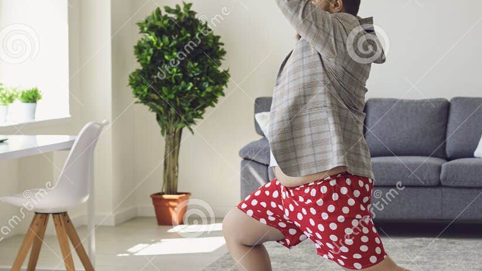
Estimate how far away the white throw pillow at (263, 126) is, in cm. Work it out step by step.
Endpoints: (266, 111), (263, 136)
True size: about 16.7 cm
Size in the image = sqrt((266 - 263)^2 + (136 - 111)^2) = 25 px
Focal length: about 990 px
Depth = focal length * true size / size in the image = 990 * 16.7 / 25 = 661.3 cm
